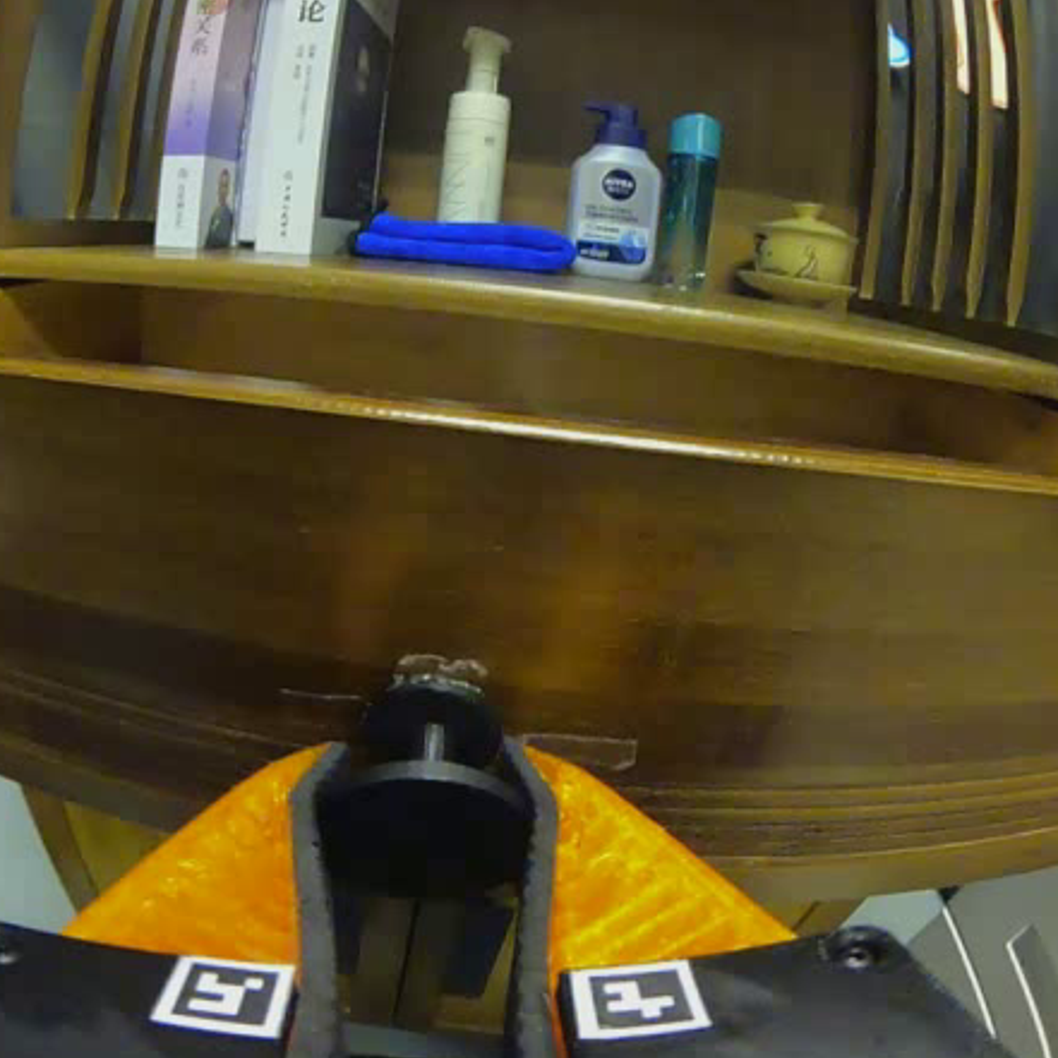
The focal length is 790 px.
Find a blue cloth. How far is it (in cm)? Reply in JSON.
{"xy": [399, 241], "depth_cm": 46.4}
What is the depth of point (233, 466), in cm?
14.6
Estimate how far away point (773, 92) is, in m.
0.558
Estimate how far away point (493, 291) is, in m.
0.294
